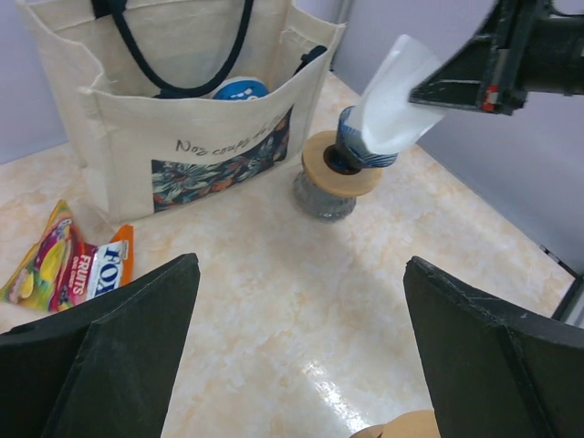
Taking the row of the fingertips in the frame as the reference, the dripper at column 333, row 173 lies above it.
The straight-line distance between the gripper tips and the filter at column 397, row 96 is 28 cm.
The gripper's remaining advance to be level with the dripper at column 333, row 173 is 29 cm.
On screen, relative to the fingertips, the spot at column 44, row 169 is higher.
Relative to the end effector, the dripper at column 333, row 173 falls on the right.
